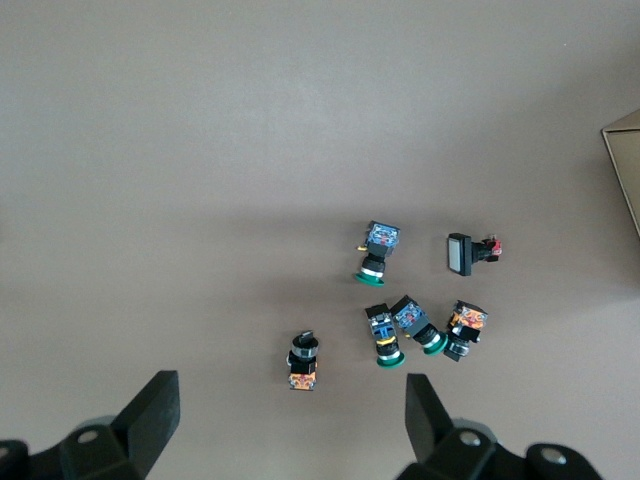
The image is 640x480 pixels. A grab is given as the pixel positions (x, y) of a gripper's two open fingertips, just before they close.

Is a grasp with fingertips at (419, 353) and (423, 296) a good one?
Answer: Yes

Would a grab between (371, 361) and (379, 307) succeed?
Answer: No

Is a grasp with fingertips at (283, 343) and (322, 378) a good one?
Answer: Yes

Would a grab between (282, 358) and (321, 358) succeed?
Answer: Yes

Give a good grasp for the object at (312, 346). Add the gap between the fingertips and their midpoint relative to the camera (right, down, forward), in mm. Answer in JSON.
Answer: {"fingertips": [[280, 357], [323, 359]], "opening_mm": 57, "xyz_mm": [-28, 160, 527]}

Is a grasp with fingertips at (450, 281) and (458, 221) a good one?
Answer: Yes

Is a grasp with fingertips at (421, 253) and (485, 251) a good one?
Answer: No

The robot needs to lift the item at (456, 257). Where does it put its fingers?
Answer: [[443, 251], [504, 247]]

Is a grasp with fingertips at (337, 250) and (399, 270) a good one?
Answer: Yes

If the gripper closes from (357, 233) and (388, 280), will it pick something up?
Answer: Yes

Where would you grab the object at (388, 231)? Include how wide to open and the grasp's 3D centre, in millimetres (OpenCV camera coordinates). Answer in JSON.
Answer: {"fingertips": [[350, 245], [396, 257]], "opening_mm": 62, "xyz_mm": [65, 12, 498]}

